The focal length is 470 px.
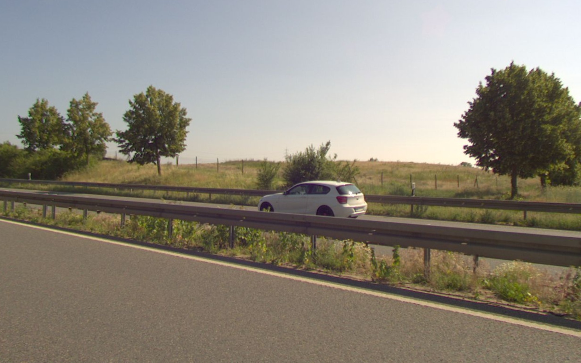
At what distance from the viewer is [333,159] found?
25508mm

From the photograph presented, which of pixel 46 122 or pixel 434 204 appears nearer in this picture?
pixel 434 204

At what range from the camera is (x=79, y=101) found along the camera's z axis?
48.2 meters

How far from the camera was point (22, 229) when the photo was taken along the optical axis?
11665 mm

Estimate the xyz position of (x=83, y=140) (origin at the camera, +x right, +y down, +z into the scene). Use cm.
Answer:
(-2154, -409, 4803)

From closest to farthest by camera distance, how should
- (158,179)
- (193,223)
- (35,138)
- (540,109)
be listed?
(193,223), (540,109), (158,179), (35,138)

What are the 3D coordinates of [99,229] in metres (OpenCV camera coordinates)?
(-5.00, 1.22, 12.17)

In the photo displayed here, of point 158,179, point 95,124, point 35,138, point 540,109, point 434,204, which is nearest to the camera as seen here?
point 434,204

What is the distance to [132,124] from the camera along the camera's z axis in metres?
36.0

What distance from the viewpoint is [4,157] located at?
192 ft

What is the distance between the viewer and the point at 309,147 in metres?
27.8

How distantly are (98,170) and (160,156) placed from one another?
11.8m

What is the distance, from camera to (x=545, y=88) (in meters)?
25.3

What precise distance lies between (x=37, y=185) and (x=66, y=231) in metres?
32.9

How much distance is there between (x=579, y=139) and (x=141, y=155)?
32.0m

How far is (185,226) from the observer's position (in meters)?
9.74

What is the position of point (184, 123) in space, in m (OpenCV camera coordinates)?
(-8.60, -4.63, 37.62)

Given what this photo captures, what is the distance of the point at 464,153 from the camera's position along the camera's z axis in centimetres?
2769

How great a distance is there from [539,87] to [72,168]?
1641 inches

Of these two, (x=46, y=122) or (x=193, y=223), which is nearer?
(x=193, y=223)

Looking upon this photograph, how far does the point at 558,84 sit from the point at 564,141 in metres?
3.40

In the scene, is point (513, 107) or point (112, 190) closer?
point (513, 107)

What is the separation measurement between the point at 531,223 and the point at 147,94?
30.5 metres
